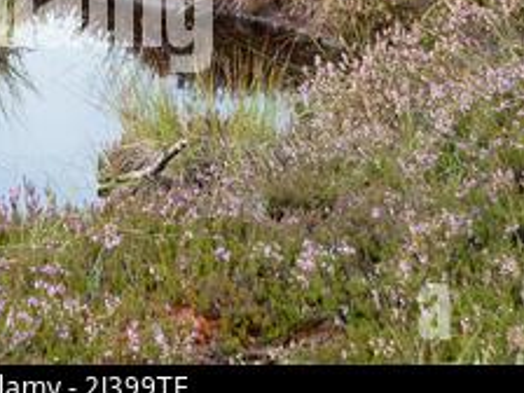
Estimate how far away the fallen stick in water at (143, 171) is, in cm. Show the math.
Edges: (97, 193), (187, 145)
True size ~ 44.7 cm
Size in the image = sqrt((187 - 97)**2 + (193 - 145)**2) = 102 px
Focal length ~ 1480 px
Distance = focal length * true size / size in the image = 1480 * 44.7 / 102 = 648.6 cm
